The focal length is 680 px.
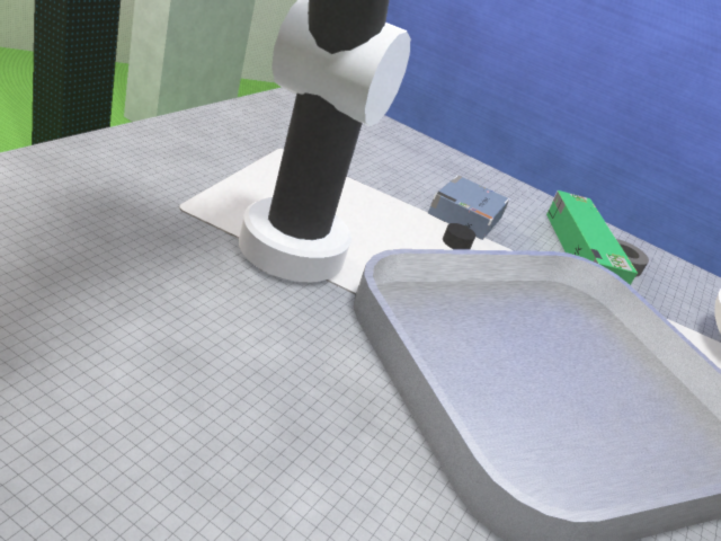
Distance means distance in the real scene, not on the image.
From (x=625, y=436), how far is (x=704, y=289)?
38.1cm

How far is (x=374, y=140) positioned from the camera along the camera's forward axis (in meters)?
0.961

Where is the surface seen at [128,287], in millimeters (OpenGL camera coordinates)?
(-187, -14, -550)

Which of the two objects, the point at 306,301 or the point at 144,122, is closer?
the point at 306,301

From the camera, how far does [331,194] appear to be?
0.597 m

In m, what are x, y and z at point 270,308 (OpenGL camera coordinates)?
(-0.076, -0.032, -0.579)

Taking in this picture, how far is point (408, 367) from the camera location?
51.9cm

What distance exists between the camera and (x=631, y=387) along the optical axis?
621 mm

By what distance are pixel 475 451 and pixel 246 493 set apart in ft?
0.494

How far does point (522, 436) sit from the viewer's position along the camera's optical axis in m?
0.525

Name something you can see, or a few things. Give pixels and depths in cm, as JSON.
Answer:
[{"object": "cap", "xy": [459, 237], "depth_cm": 74.4}, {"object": "box", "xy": [469, 205], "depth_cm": 79.1}]

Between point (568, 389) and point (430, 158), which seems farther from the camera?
point (430, 158)

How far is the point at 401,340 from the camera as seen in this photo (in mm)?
528

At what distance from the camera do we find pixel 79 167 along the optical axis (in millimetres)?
682

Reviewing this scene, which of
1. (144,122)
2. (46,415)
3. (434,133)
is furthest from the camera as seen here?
(434,133)

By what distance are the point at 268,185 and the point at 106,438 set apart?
392 millimetres

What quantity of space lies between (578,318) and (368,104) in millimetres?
327

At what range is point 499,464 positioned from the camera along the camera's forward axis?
1.618 feet
